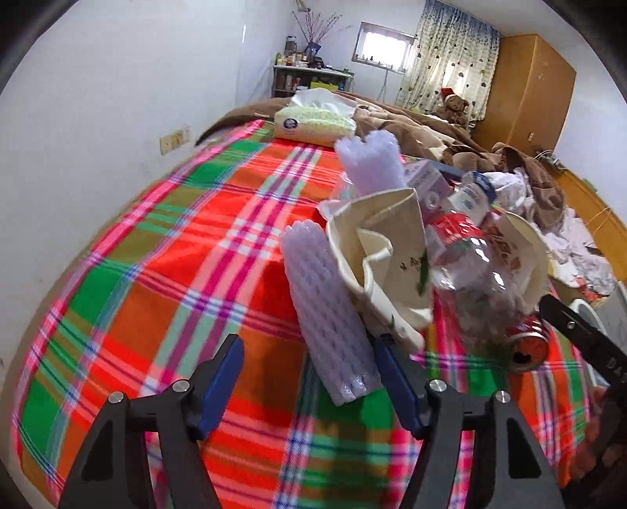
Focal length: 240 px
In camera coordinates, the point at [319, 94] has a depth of 35.7 cm.
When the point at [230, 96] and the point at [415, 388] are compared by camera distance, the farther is the point at [230, 96].
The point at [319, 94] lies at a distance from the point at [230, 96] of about 141.3 cm.
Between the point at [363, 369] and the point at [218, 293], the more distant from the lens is the point at [218, 293].
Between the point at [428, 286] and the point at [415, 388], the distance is 7.9 cm.
